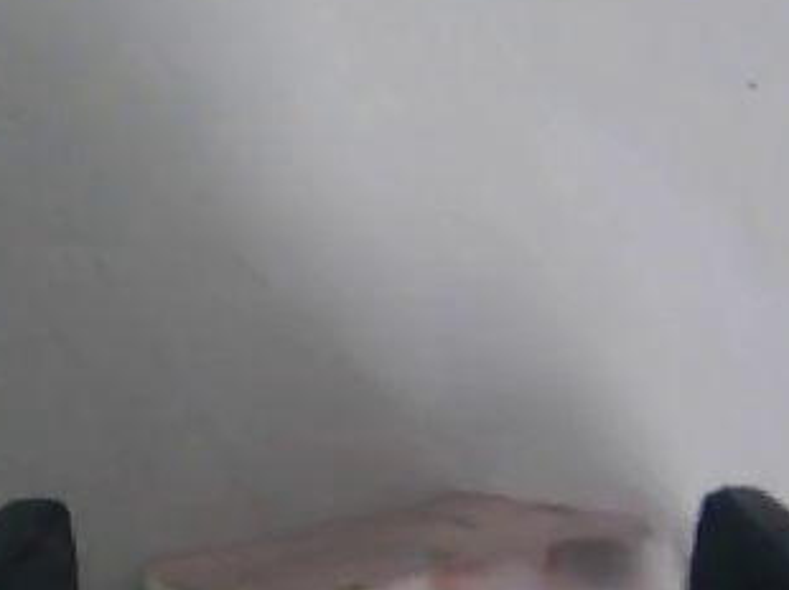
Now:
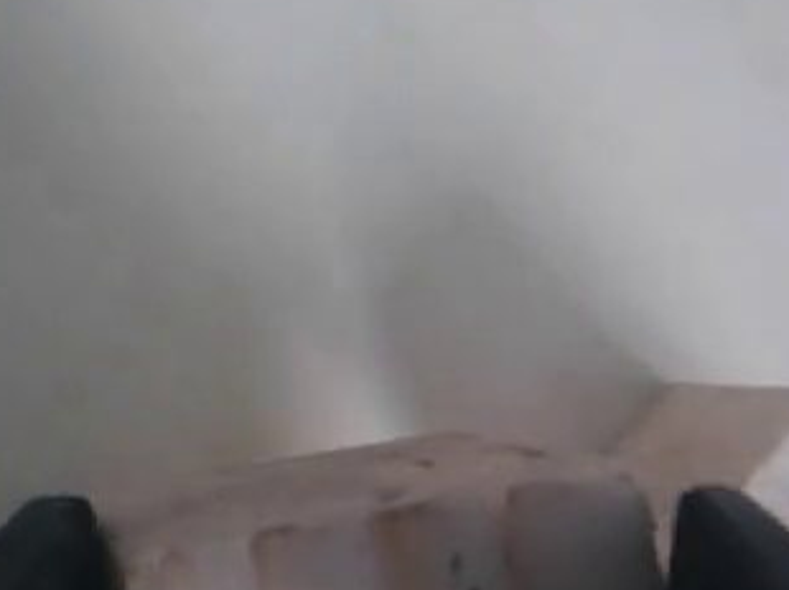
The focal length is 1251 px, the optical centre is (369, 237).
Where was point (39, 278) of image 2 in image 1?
[21, 420]
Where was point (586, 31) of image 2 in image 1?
[593, 187]
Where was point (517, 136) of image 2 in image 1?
[521, 290]
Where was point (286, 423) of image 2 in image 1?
hidden
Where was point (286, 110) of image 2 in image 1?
[290, 253]
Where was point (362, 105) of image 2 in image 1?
[367, 251]
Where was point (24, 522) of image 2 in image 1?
on the gripper
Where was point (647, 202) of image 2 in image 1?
[647, 364]
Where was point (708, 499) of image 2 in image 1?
on the gripper
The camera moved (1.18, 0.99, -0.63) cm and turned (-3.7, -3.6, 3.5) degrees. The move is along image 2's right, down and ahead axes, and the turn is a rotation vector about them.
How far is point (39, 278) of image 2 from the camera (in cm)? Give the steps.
Match in image 1: (21, 420)
Lens distortion: small
With the camera's turn undone = (21, 420) rotated by (3.7, 3.6, -3.5) degrees = (116, 354)
Parallax in x = 116 - 39 = 77 px
Pixels from centre = 116 - 369 = -253 px
Depth = (focal length · move right - pixels from centre · move ahead) / parallax = (1251 · 1.18 - (-253) · (-0.63)) / 77 = (1476.18 - 159.39) / 77 = 1316.79 / 77 = 17.1 cm
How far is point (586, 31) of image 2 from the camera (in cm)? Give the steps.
Match in image 1: (593, 187)
Lens distortion: small
With the camera's turn undone = (593, 187) rotated by (3.7, 3.6, -3.5) degrees = (670, 88)
Parallax in x = 670 - 586 = 84 px
Pixels from centre = 670 - 369 = 301 px
Depth = (focal length · move right - pixels from centre · move ahead) / parallax = (1251 · 1.18 - 301 · (-0.63)) / 84 = (1476.18 - (-189.63)) / 84 = 1665.81 / 84 = 19.8 cm
